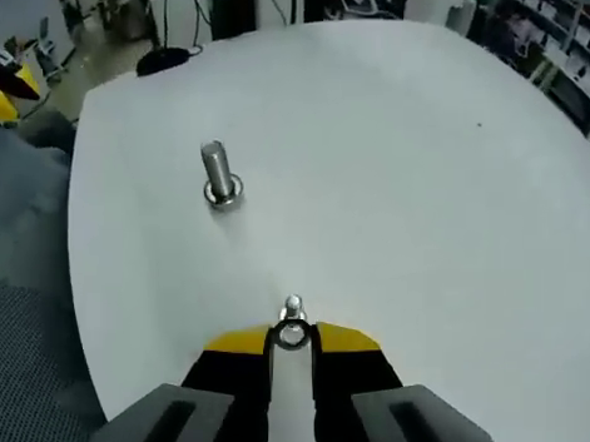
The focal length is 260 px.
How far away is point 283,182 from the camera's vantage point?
0.856 feet

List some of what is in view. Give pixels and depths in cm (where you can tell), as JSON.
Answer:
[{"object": "white table", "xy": [426, 158], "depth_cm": 28.8}, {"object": "small threaded stud", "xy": [293, 307]}, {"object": "washer", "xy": [293, 336], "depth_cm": 11.9}]

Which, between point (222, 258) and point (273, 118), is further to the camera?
point (273, 118)

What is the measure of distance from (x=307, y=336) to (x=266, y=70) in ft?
1.345

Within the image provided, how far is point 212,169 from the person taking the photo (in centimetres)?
20.1

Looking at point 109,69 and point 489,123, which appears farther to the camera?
point 109,69

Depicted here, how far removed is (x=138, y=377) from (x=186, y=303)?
0.079 metres

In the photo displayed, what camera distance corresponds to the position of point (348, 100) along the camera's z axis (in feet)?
1.121

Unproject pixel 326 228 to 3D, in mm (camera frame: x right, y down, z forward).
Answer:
(28, 7, 235)

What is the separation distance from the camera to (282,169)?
0.269 metres

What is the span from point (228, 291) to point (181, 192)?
0.118 meters

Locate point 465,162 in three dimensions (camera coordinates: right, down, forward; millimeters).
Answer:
(225, -74, 290)

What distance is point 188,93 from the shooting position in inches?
13.83

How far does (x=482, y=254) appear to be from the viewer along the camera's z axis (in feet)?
0.729

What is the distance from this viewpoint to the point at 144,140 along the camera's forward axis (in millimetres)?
295

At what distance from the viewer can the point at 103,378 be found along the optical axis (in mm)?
150

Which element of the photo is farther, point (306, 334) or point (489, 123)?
point (489, 123)

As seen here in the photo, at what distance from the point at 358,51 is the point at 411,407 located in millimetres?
564
